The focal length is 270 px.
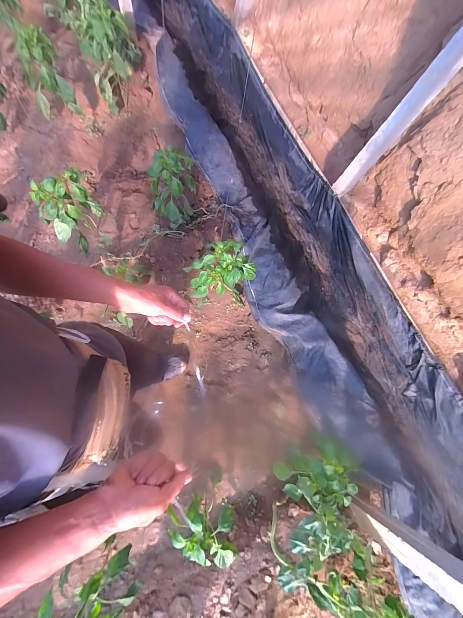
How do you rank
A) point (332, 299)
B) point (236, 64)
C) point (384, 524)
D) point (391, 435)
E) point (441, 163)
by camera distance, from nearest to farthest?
point (384, 524), point (441, 163), point (391, 435), point (332, 299), point (236, 64)

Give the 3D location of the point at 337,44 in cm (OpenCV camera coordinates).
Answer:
(55.3, -137.4, 139.3)

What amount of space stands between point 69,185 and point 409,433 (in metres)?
2.162

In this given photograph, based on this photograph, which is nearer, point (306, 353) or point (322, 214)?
point (306, 353)

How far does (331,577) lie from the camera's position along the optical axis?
0.975 m

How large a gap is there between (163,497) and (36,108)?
239.5 cm

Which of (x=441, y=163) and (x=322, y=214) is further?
(x=322, y=214)

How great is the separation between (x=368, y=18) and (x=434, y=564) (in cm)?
214.6

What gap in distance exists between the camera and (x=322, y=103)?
1.659 metres

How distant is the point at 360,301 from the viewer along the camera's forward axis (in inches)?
66.69

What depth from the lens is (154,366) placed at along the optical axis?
3.297 ft

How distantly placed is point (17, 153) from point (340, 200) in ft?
6.789

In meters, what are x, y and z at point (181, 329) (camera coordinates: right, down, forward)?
(-0.295, 0.119, 1.572)

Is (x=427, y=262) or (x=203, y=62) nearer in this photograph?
(x=427, y=262)

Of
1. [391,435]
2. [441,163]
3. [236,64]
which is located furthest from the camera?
[236,64]

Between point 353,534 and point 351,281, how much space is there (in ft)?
4.233

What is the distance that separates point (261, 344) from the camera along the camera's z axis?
163.8 cm

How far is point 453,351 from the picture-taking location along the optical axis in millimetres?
1551

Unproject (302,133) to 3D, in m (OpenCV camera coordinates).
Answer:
(0.525, -1.298, 1.980)

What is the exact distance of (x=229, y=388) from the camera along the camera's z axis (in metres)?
1.593

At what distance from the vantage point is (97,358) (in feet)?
1.714

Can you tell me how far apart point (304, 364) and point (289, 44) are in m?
1.972

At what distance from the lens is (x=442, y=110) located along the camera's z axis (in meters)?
1.215
